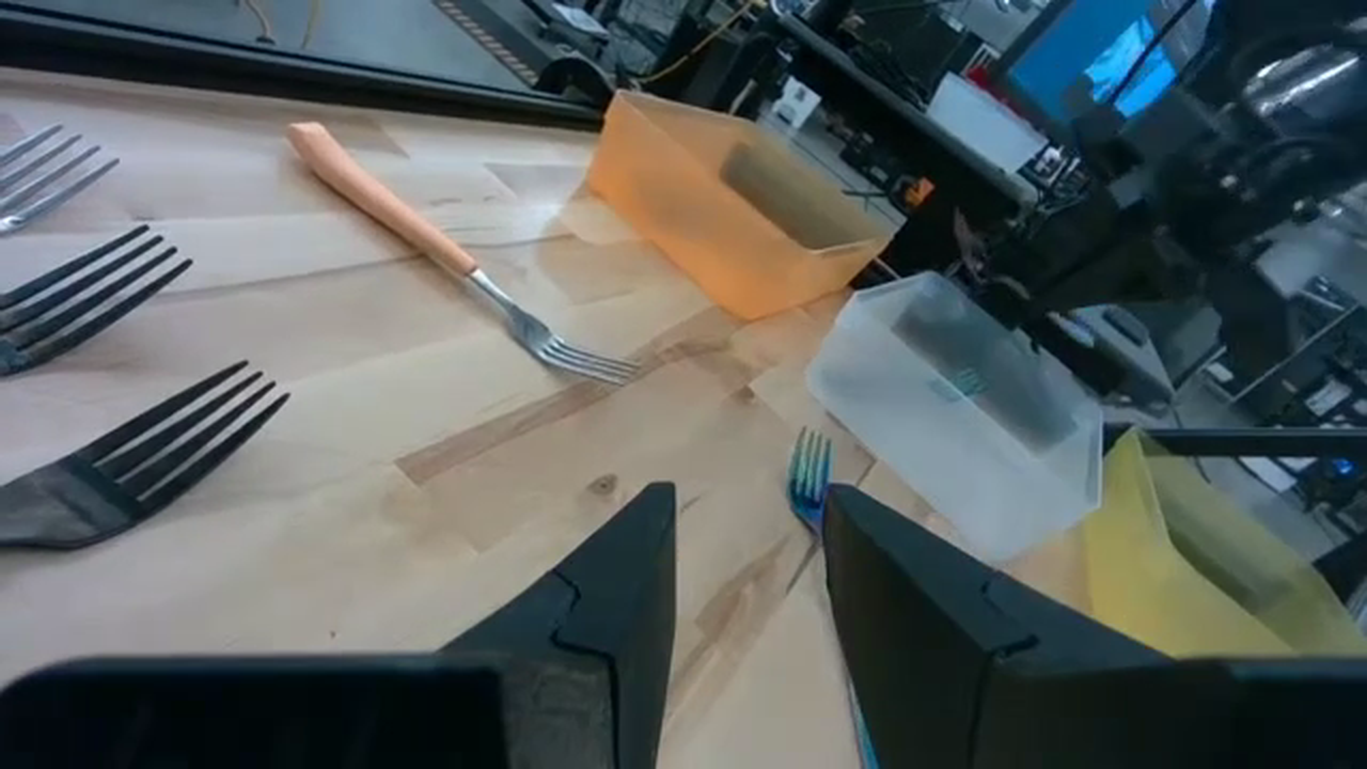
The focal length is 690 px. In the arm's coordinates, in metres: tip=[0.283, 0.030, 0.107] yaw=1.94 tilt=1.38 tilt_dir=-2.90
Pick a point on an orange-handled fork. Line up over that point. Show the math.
Orange-handled fork: pixel (330, 161)
Where the gripper would land: below the picture
Gap right in the picture ≈ -0.145 m
Gap up in the picture ≈ 0.250 m
Picture right, in the arm's axes = (cos(yaw), sin(yaw)) = (cos(1.94), sin(1.94)) = (-0.361, 0.933)
Picture up, in the arm's axes = (-sin(yaw), cos(yaw)) = (-0.933, -0.361)
Move = gap right × picture right + gap up × picture up = -0.145 × (-0.361, 0.933) + 0.250 × (-0.933, -0.361) = (-0.181, -0.226) m
Goal = tip + move = (0.283, 0.030) + (-0.181, -0.226) = (0.102, -0.196) m
Length of the move = √((-0.181)² + (-0.226)²) = 0.290 m
Lined up already (within 0.02 m)? 0.290 ≥ 0.02, so no
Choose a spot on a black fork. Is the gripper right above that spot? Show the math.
Black fork: pixel (73, 295)
Where the gripper would land: below the picture
Gap right in the picture ≈ -0.155 m
Gap up in the picture ≈ 0.105 m
Picture right, in the arm's axes = (cos(yaw), sin(yaw)) = (cos(1.94), sin(1.94)) = (-0.361, 0.933)
Picture up, in the arm's axes = (-sin(yaw), cos(yaw)) = (-0.933, -0.361)
Move = gap right × picture right + gap up × picture up = -0.155 × (-0.361, 0.933) + 0.105 × (-0.933, -0.361) = (-0.042, -0.183) m
Goal = tip + move = (0.283, 0.030) + (-0.042, -0.183) = (0.241, -0.153) m
Length of the move = √((-0.042)² + (-0.183)²) = 0.188 m
Lined up (within 0.02 m)? 0.188 ≥ 0.02, so no
